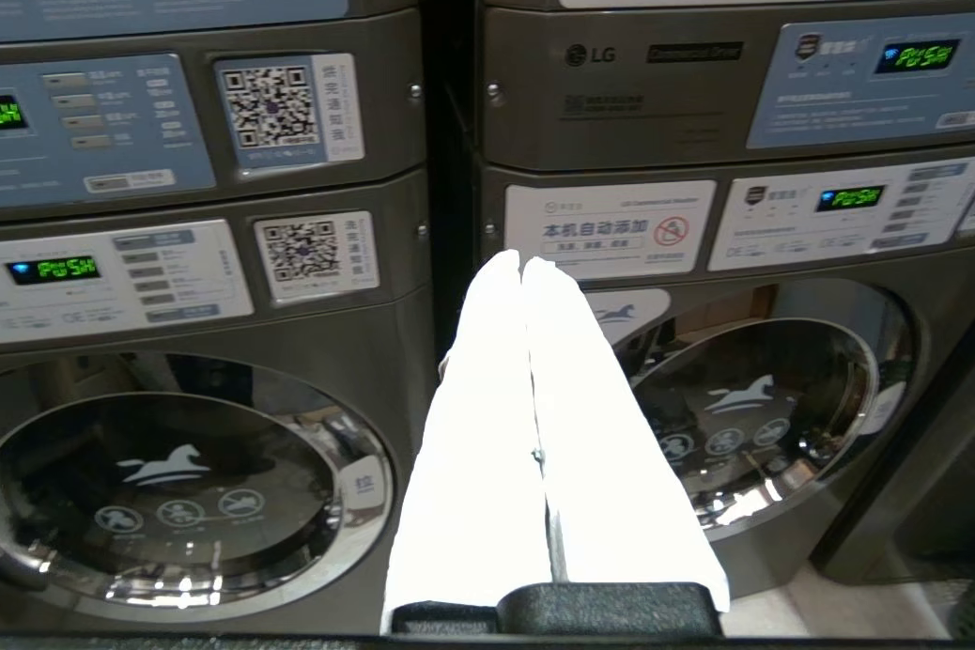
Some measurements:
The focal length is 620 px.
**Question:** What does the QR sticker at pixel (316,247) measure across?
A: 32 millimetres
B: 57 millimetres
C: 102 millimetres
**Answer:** C

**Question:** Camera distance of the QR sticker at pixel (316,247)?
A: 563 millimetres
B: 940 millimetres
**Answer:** A

